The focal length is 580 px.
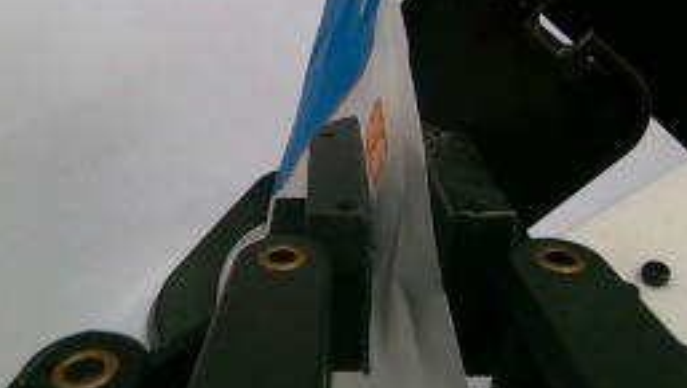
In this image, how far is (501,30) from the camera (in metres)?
0.155

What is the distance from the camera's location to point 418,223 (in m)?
0.088

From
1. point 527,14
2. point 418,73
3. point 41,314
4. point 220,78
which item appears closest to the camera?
point 527,14

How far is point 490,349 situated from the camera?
0.085 meters

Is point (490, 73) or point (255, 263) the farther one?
point (490, 73)

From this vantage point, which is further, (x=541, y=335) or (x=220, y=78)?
(x=220, y=78)

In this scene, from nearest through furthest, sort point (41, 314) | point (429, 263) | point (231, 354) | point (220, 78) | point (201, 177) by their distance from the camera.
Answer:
1. point (231, 354)
2. point (429, 263)
3. point (41, 314)
4. point (201, 177)
5. point (220, 78)

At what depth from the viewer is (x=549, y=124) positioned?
0.160m

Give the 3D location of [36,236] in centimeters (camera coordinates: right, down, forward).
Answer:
(-11.9, 1.6, 22.1)

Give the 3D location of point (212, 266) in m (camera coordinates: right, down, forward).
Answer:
(-0.036, 0.020, 0.161)

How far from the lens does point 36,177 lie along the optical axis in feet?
0.758

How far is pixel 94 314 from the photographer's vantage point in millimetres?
218

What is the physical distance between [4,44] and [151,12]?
0.239ft

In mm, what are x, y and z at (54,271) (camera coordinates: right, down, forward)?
(-110, 29, 219)

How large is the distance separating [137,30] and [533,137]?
0.209m

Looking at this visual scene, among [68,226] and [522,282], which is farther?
[68,226]

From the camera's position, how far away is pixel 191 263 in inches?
6.25

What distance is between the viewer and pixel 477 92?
0.542 ft

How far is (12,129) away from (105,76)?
49 millimetres

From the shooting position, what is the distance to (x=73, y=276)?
221mm

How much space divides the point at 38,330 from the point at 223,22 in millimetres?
181
